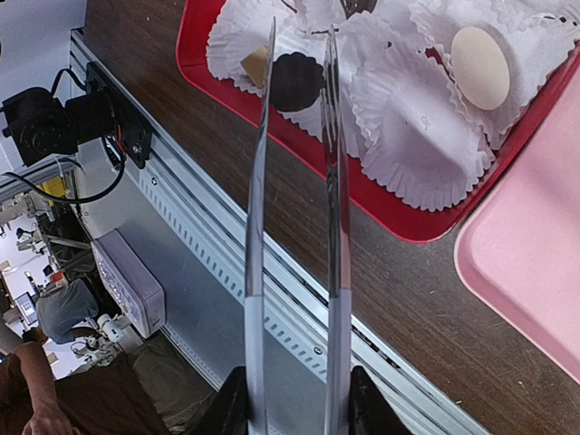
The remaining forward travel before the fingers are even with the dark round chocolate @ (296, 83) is 10.2 cm.
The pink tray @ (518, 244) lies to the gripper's right.
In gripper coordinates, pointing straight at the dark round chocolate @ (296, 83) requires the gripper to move up.
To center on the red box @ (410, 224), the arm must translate right.
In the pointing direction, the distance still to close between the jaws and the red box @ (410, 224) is 6.3 cm.
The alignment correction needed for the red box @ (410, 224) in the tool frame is 5.3 cm right and 2.7 cm up.
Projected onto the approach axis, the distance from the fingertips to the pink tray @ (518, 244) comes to 6.5 cm.
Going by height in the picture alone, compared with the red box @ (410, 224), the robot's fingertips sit lower.
